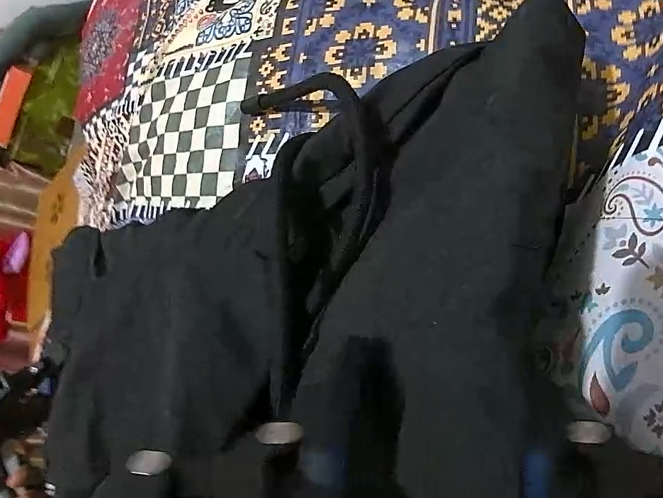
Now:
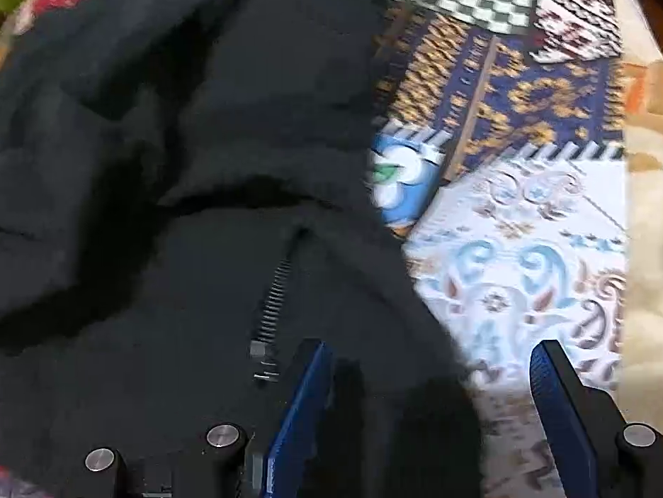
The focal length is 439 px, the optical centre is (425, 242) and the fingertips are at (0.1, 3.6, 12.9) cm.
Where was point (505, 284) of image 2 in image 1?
out of view
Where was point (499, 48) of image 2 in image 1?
out of view
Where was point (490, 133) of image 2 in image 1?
[607, 102]
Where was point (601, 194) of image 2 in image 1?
out of view
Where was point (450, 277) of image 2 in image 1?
[597, 380]
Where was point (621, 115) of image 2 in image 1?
out of view
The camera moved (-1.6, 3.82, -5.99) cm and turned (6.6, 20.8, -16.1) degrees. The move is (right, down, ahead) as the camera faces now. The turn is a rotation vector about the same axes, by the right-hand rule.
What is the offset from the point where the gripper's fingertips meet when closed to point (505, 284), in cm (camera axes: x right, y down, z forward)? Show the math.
Match in image 1: out of view, so can't triangulate
Depth ≈ 15.4 cm
Right of the camera = (x - centre x) * depth / focal length = (505 - 425) * 15.4 / 439 = 2.8 cm
Down from the camera = (y - centre y) * depth / focal length = (284 - 242) * 15.4 / 439 = 1.5 cm
From the fingertips = (right, down, depth) - fingertips = (2.8, 1.5, 15.4) - (0.1, 3.6, 12.9) = (2.7, -2.1, 2.5) cm
Between the fingers? no
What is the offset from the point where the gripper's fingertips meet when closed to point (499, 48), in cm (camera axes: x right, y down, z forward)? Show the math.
Match in image 1: out of view, so can't triangulate
Depth ≈ 28.9 cm
Right of the camera ≈ 5.2 cm
Down from the camera ≈ -13.9 cm
From the fingertips = (right, down, depth) - fingertips = (5.2, -13.9, 28.9) - (0.1, 3.6, 12.9) = (5.1, -17.5, 16.0) cm
Between the fingers? no
